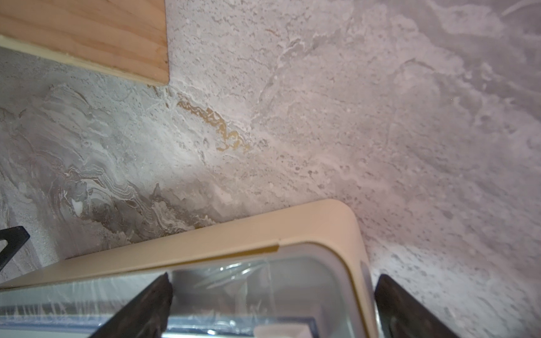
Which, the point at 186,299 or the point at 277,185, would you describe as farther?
the point at 277,185

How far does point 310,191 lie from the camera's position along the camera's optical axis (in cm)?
13.0

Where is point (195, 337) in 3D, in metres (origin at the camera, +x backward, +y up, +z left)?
(-0.091, -0.068, 0.033)

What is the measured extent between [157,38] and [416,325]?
208mm

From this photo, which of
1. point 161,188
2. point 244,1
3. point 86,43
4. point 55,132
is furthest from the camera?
point 55,132

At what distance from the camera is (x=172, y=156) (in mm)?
172

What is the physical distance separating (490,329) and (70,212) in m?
0.367

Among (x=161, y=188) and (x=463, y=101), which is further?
(x=161, y=188)

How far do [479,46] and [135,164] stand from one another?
0.794 ft

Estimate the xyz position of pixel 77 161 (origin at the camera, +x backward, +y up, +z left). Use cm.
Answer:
(-22.7, 0.7, 21.0)

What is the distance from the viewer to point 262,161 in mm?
141

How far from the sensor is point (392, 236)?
0.115 metres

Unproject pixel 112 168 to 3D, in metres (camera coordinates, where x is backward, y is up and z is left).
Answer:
(-0.204, 0.000, 0.154)

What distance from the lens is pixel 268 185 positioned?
14.1cm

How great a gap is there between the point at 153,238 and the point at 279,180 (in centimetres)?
13.6

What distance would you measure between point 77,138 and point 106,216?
8.5 centimetres

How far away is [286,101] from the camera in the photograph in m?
0.131

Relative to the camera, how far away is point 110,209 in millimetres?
213

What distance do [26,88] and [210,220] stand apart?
0.964 ft

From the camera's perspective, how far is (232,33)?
0.140m

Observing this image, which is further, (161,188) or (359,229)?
(161,188)

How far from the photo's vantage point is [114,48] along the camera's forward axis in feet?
0.415

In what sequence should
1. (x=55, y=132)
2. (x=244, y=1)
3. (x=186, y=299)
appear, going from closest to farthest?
1. (x=186, y=299)
2. (x=244, y=1)
3. (x=55, y=132)
